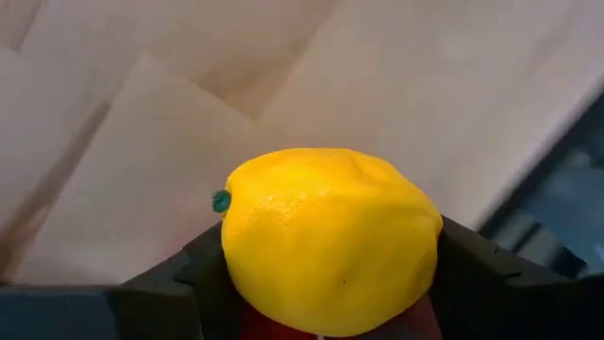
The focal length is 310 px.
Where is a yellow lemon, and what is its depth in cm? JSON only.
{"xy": [330, 240], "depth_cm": 7.0}
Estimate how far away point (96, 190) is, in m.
0.11
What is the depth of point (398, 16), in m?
0.12
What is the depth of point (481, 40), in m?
0.13
